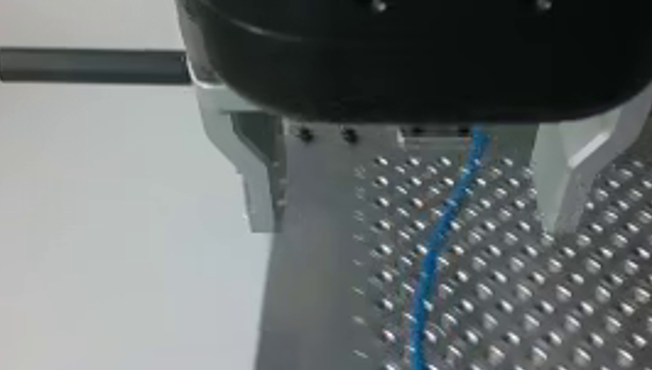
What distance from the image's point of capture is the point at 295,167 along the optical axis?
46.8cm

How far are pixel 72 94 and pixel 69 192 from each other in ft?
0.420

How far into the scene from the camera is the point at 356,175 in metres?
0.460

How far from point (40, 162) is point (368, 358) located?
0.313 m

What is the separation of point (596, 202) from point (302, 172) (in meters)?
0.178

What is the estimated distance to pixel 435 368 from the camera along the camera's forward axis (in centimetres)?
34.5

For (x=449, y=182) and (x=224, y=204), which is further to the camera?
(x=224, y=204)

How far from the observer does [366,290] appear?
1.262 ft

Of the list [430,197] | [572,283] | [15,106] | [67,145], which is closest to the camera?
[572,283]

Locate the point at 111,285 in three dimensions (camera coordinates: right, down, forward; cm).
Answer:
(-12.6, 5.9, 44.5)

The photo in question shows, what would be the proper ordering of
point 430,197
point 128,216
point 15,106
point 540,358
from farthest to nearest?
point 15,106, point 128,216, point 430,197, point 540,358

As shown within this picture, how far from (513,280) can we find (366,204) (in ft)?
0.322

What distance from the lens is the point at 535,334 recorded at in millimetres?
359

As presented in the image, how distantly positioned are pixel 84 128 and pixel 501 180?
322mm

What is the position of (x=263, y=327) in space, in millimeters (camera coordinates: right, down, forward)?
(-31, 70, 369)

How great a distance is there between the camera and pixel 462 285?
0.385m

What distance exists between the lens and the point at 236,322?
41.6 cm

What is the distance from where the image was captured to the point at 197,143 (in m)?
0.558

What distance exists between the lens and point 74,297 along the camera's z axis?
17.32 inches

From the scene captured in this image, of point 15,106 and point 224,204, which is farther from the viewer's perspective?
point 15,106

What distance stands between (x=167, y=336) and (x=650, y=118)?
346 millimetres

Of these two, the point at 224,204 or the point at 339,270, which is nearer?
the point at 339,270

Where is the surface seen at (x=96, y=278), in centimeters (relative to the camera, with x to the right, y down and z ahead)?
(-13.6, 5.5, 45.0)
